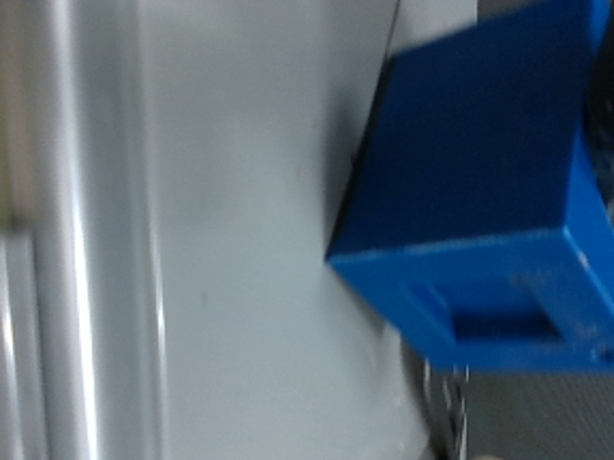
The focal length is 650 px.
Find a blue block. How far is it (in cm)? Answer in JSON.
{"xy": [497, 182], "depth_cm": 9.6}
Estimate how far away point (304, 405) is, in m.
0.109
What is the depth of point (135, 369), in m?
0.071
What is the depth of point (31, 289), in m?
0.063
